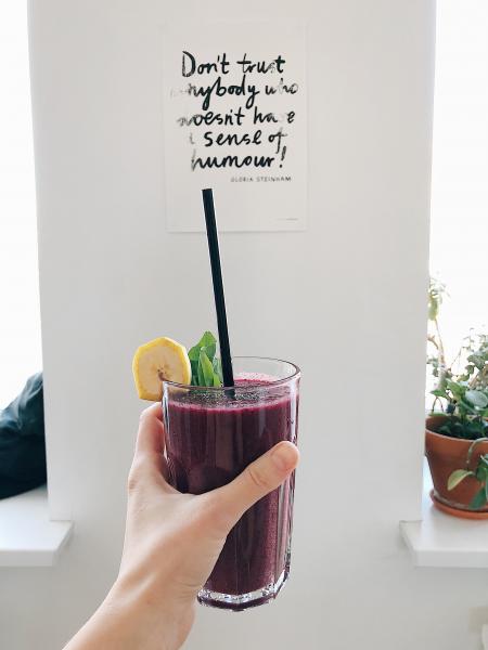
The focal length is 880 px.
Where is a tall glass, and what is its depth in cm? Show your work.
Location: (226, 454)
Edge pixels: (232, 361), (249, 606)
Apparent size = sqrt((249 - 232)^2 + (606 - 361)^2) = 246 px
Physical size ≈ 14.5 cm
Depth = focal length * physical size / apparent size = 880 * 14.5 / 246 = 51.9 cm
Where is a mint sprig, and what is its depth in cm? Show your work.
Location: (205, 362)
Edge pixels: (204, 334), (207, 385)
Apparent size = sqrt((207 - 204)^2 + (385 - 334)^2) = 51 px
Physical size ≈ 3.1 cm
Depth = focal length * physical size / apparent size = 880 * 3.1 / 51 = 53.5 cm
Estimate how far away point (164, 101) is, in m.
0.683
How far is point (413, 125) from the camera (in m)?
0.676
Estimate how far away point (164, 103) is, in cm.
68.4
